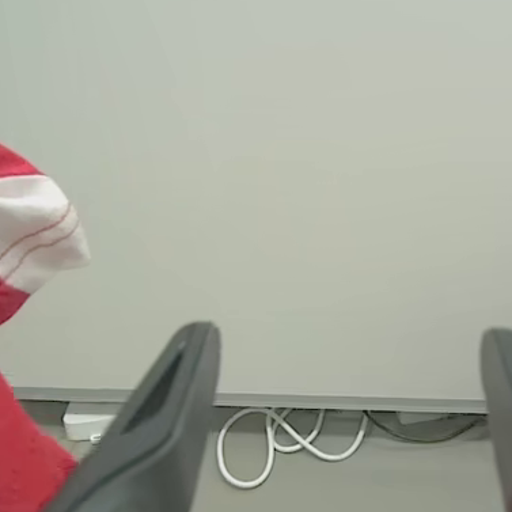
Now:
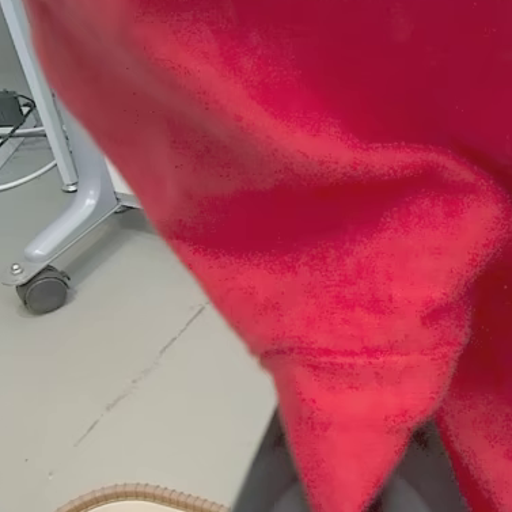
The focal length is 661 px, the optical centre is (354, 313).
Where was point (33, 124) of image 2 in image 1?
out of view
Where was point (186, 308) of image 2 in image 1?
hidden
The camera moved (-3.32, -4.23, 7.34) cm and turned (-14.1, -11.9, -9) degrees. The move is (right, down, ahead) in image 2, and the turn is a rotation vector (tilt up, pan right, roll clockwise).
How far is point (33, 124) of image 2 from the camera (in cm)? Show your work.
In image 1: out of view, so can't triangulate
Depth ≈ 124.9 cm
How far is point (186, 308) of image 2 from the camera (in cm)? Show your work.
In image 1: hidden, so can't triangulate
Depth ≈ 84.9 cm
